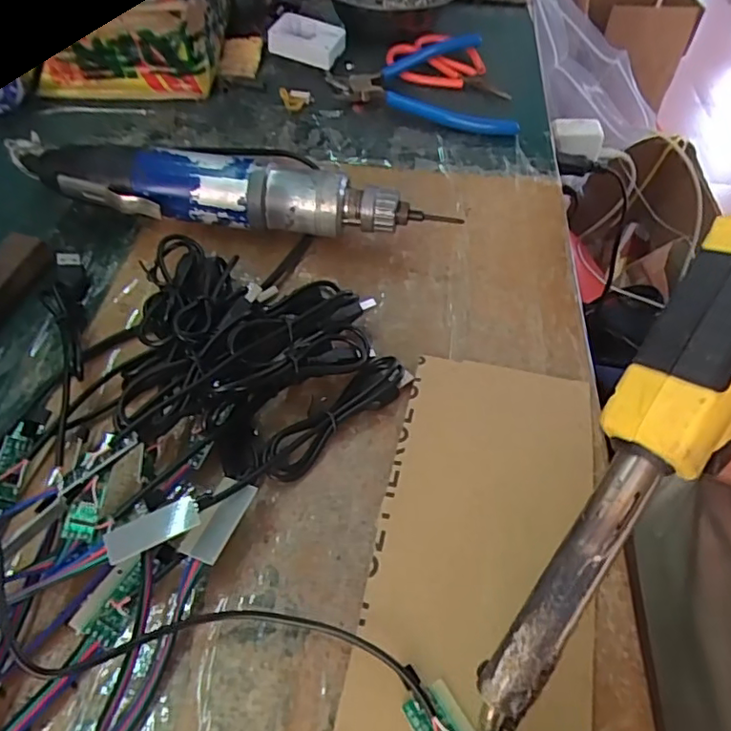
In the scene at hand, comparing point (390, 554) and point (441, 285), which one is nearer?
point (390, 554)

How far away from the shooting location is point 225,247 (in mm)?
355

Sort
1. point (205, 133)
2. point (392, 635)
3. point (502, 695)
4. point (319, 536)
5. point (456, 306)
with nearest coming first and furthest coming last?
point (502, 695) → point (392, 635) → point (319, 536) → point (456, 306) → point (205, 133)

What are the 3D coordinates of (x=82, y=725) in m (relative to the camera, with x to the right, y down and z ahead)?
(-0.095, 0.121, 0.195)

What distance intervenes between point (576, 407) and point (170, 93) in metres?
0.387

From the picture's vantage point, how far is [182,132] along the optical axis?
1.400ft

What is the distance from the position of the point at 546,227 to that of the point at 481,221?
4.1 centimetres

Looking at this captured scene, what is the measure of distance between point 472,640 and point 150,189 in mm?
287

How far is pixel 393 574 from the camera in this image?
226 mm

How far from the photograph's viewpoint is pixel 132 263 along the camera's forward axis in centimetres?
33.4

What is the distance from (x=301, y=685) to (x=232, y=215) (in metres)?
0.242

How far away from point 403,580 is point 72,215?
301 mm

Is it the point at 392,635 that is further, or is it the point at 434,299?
the point at 434,299

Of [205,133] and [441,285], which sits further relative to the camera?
[205,133]

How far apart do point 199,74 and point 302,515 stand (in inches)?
14.35

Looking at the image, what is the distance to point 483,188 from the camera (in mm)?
389

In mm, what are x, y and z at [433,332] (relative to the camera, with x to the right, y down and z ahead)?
(36, -18, 310)

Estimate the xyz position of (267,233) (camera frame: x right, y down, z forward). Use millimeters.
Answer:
(-58, -78, 345)

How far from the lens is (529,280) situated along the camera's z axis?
1.115 feet

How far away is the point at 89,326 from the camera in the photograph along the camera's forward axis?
0.307m

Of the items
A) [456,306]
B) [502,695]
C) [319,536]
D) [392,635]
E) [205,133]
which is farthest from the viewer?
[205,133]

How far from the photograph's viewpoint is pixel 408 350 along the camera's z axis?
0.299m

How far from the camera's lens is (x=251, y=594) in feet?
0.731
